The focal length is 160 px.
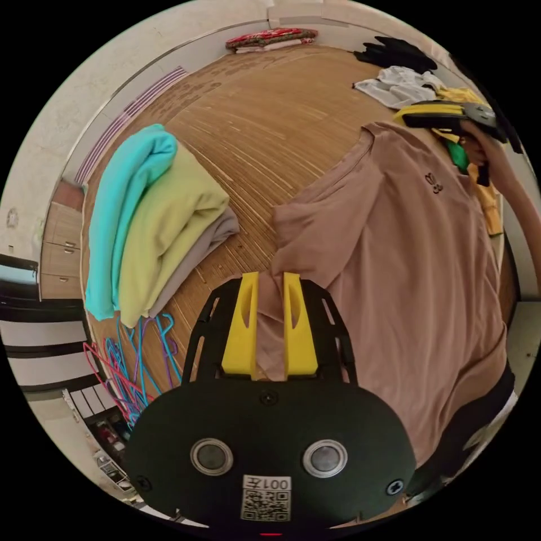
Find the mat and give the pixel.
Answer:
[270, 112]

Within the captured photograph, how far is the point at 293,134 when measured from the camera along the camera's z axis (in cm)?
22.0

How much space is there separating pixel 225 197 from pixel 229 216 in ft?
0.112

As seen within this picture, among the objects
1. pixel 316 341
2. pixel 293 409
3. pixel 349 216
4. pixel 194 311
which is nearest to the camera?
pixel 293 409

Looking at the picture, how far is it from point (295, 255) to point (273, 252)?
1.30 inches

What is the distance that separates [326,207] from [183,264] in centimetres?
20.5

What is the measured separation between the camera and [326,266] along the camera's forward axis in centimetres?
18.1

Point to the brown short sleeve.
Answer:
(406, 253)

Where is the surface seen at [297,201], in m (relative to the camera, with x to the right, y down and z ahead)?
(0.033, -0.100, 0.203)

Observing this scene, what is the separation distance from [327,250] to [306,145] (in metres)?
0.192

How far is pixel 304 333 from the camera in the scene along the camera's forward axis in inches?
3.00

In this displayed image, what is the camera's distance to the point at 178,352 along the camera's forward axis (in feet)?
0.748

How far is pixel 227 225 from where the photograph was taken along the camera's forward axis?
0.196 meters

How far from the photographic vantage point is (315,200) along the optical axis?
0.199 m

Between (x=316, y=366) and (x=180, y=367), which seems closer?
(x=316, y=366)

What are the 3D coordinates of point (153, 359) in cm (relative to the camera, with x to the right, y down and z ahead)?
(-25.0, 17.7, 24.2)

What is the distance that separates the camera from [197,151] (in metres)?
0.263

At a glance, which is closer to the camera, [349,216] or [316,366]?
[316,366]

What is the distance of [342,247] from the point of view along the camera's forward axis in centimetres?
18.1
